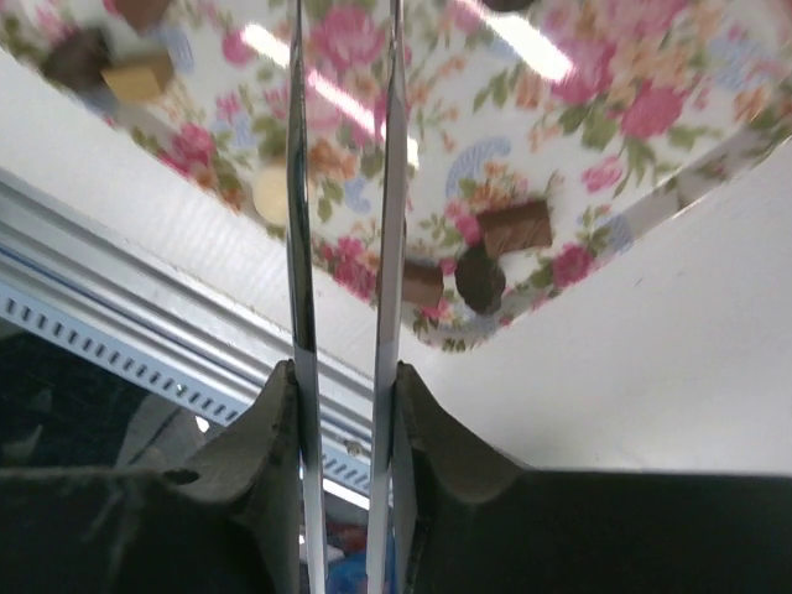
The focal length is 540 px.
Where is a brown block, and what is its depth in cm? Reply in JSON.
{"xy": [137, 77], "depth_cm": 22.7}
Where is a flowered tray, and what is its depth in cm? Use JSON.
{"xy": [597, 105], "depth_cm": 23.6}
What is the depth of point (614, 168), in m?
0.26
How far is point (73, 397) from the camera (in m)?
0.43
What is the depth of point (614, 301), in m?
0.31
